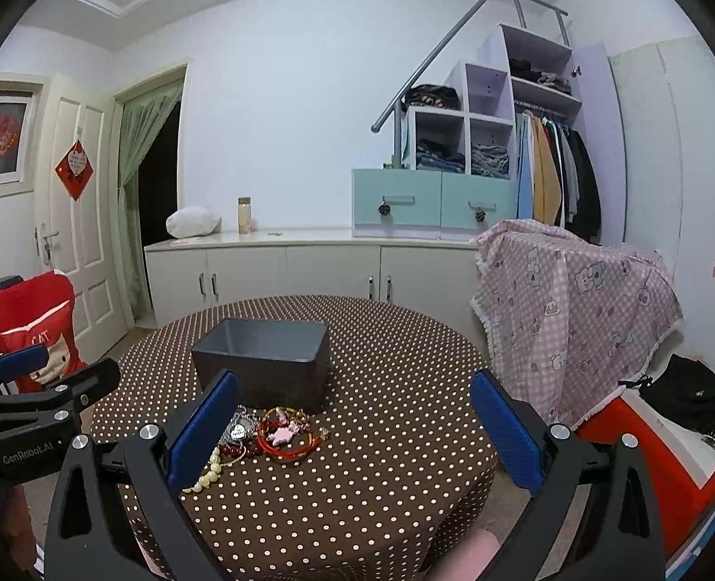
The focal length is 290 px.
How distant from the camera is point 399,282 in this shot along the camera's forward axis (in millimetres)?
1134

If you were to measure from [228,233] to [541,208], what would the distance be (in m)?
1.579

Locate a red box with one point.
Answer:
(658, 477)

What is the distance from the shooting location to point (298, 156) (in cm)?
141.9

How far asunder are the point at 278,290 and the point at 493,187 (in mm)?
1020

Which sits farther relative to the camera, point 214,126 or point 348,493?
point 214,126

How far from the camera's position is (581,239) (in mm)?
1003

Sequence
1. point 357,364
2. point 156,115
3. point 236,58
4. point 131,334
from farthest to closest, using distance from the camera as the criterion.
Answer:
point 131,334 > point 156,115 > point 236,58 > point 357,364

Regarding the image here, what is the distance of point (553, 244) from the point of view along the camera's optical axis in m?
0.748

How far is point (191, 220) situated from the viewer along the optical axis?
4.416 feet

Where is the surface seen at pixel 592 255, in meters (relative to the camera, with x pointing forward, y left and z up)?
(0.627, -0.683, 0.102)

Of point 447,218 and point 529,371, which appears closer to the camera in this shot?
point 529,371

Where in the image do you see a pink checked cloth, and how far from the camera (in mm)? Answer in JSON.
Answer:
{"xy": [575, 314], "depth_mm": 653}

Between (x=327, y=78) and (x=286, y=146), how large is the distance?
1.514 feet

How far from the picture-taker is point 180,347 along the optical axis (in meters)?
0.396

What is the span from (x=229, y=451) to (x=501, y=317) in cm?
104.6

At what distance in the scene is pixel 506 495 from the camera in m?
0.657

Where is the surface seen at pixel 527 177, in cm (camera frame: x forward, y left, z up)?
(101.9, -73.7, 48.9)

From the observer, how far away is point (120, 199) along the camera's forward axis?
5.488ft
